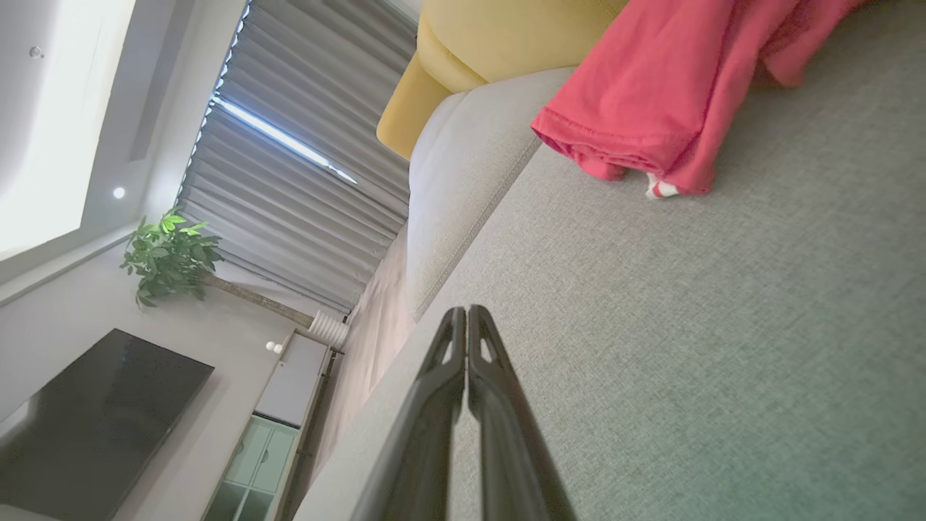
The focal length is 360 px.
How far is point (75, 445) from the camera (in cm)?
176.9
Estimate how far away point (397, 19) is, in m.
3.010
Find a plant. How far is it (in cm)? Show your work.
Location: (171, 257)
Opposite edges: (164, 214), (175, 293)
Apparent span = √((175 − 164)² + (293 − 214)²) = 80 px
Real span ≈ 67.6 cm
Distance from the camera = focal length × real span ÷ apparent span = 360 × 67.6 ÷ 80 = 304.2 cm
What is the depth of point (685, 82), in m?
0.163
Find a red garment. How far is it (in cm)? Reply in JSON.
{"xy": [638, 114], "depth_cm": 19.0}
